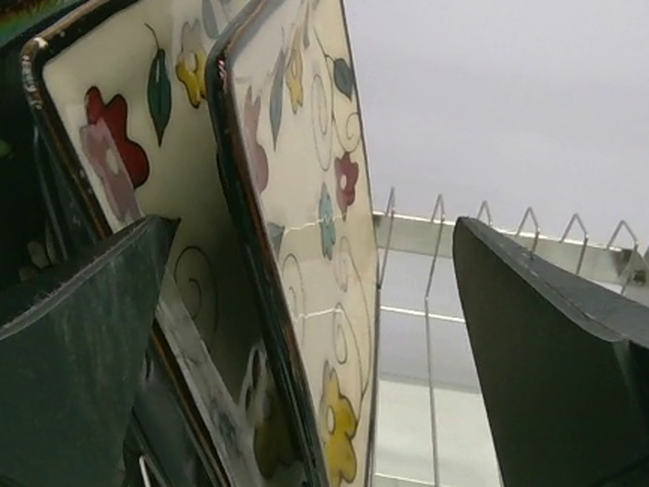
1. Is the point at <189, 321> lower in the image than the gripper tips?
Yes.
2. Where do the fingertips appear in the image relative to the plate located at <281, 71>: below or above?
The fingertips appear below the plate located at <281, 71> in the image.
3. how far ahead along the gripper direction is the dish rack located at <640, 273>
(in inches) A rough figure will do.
4 inches forward.
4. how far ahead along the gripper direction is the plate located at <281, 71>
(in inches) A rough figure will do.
2 inches forward.
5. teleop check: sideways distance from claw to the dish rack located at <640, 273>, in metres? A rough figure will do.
Just about 0.21 metres right.
